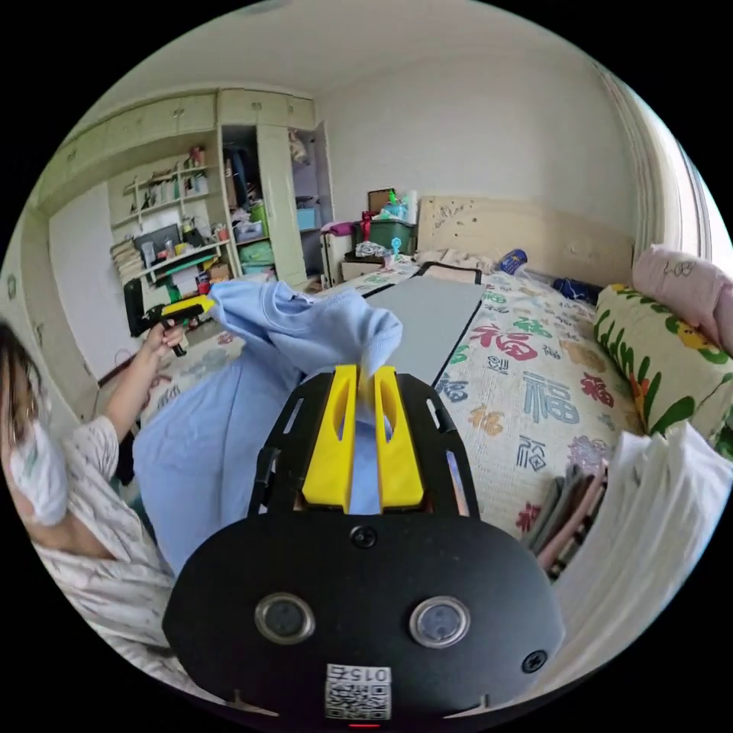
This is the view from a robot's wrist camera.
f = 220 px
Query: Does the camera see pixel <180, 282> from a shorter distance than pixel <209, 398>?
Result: No.
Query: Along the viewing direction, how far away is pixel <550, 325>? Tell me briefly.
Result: 81.1 cm, roughly.
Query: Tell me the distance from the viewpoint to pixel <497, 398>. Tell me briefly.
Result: Its depth is about 47.6 cm.
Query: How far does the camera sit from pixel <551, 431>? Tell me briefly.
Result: The camera is 37.3 cm from pixel <551, 431>.
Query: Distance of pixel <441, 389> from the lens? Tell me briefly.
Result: About 50.9 cm from the camera.
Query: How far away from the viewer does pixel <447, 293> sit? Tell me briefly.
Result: Approximately 115.4 cm.
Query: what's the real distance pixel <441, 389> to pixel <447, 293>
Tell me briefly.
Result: roughly 86.4 cm
